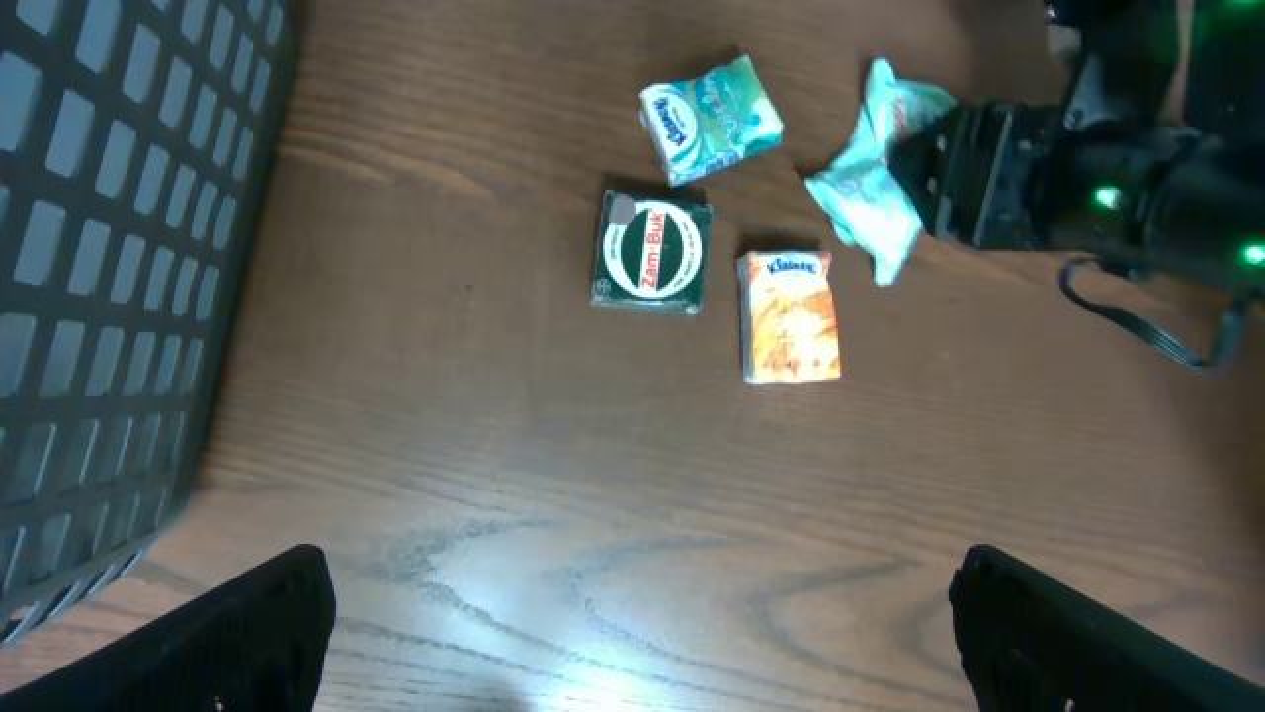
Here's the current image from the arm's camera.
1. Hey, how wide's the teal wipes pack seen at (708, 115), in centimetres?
6.9 cm
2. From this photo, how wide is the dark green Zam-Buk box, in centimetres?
6.0 cm
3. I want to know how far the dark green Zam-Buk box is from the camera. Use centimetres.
36.2 cm
